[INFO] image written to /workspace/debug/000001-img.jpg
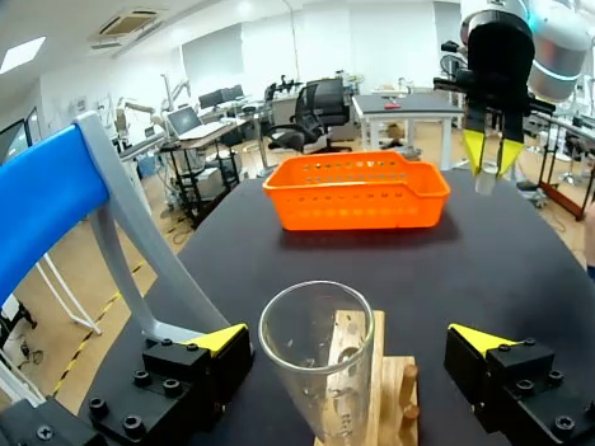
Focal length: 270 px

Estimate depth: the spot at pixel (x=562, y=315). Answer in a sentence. The range from the camera to the spot at pixel (x=562, y=315) is 19.1 cm.
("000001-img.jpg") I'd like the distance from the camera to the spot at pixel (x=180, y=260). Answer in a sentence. Looking through the camera, the spot at pixel (x=180, y=260) is about 45.1 cm away.
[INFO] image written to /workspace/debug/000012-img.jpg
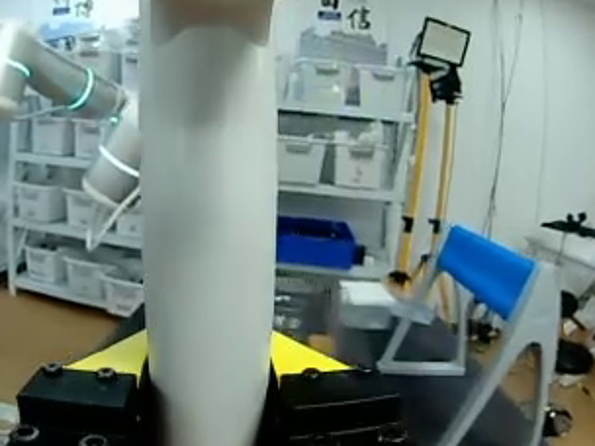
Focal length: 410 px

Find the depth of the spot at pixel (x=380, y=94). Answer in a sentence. The camera depth at the spot at pixel (x=380, y=94) is 209.2 cm.
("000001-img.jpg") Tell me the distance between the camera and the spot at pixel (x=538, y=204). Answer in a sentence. The camera sees the spot at pixel (x=538, y=204) at a depth of 155.3 cm.
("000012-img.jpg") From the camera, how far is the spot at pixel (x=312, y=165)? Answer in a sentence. The camera sees the spot at pixel (x=312, y=165) at a depth of 206.4 cm.
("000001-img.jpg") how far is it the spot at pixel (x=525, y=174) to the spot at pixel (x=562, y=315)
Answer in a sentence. The spot at pixel (x=525, y=174) and the spot at pixel (x=562, y=315) are 295.7 cm apart.
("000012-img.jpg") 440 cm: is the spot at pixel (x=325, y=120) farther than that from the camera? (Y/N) N
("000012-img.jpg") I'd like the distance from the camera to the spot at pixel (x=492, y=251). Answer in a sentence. Measured from the camera, the spot at pixel (x=492, y=251) is 48.7 cm away.
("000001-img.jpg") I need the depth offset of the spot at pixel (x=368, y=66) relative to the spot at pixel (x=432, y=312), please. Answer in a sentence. Seen from the camera, the spot at pixel (x=368, y=66) lies further off than the spot at pixel (x=432, y=312) by about 394.7 cm.
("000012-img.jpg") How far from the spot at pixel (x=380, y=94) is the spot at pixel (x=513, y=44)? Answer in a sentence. As the crow flies, the spot at pixel (x=513, y=44) to the spot at pixel (x=380, y=94) is 143.0 cm.
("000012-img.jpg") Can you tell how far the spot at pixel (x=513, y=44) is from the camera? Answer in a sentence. Measured from the camera, the spot at pixel (x=513, y=44) is 256.6 cm away.
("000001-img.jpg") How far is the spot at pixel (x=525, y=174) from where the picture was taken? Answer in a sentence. From the lens, the spot at pixel (x=525, y=174) is about 212.8 cm away.
